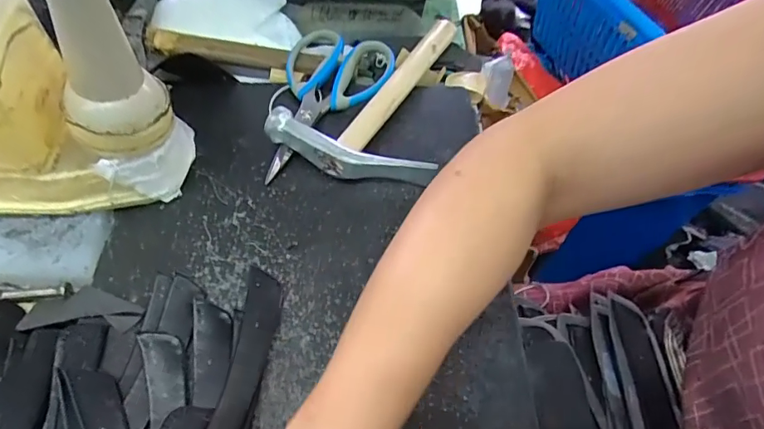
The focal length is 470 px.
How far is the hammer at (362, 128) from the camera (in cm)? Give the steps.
Edges: (269, 167), (439, 167)
Real size across the view: about 15.4 cm
Size in the image = 439 - 269 = 170 px
Depth = focal length * real size / size in the image = 470 * 15.4 / 170 = 42.6 cm
